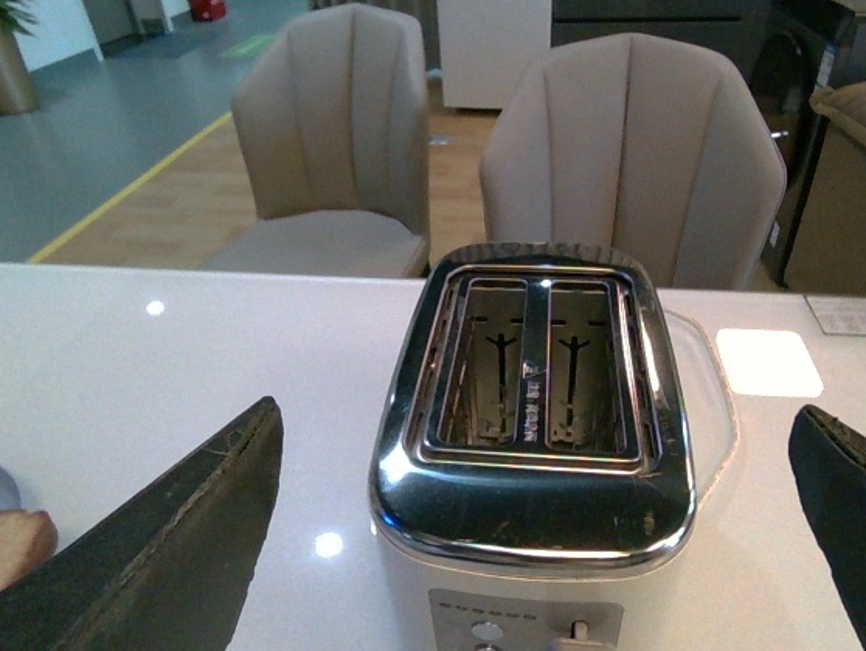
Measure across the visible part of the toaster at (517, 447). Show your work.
True size ~ 14.8 cm
Edges: (376, 447), (689, 447)
Size in pixels = 689 - 376 = 313 px
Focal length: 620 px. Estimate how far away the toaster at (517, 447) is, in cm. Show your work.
Depth = focal length * true size / size in pixels = 620 * 14.8 / 313 = 29.3 cm
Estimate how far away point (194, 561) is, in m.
0.074
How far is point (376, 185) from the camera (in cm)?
147.9
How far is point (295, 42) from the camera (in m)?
1.384
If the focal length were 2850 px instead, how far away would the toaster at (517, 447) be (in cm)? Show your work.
Depth = focal length * true size / size in pixels = 2850 * 14.8 / 313 = 134.8 cm
